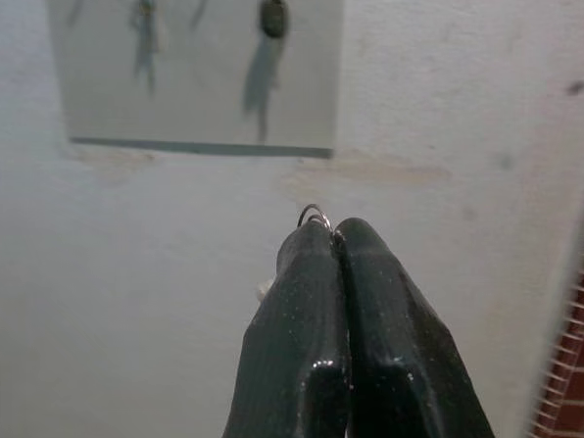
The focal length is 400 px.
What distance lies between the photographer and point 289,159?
42.1 cm

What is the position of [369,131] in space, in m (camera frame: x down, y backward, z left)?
(-0.088, -0.402, -0.078)

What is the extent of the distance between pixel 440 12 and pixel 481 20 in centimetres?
3.8

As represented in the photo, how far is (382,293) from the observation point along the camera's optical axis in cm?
6.6

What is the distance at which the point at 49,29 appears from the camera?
404mm

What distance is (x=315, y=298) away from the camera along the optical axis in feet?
0.212

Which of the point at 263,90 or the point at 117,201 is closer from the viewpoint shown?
the point at 263,90

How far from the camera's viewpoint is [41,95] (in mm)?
432

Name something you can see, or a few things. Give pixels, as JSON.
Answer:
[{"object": "thin metal key ring", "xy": [314, 217]}]

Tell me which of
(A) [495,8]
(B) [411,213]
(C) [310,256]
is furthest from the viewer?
(B) [411,213]

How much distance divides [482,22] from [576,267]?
27.6 centimetres

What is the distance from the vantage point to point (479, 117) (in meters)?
0.389

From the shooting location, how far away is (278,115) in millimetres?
403

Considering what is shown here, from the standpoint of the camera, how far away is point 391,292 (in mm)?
66

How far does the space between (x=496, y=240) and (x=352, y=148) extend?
186mm

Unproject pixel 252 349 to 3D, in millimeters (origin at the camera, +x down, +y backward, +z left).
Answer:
(20, -62, 6)

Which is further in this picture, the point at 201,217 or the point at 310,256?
the point at 201,217

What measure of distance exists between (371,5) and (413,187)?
180 millimetres
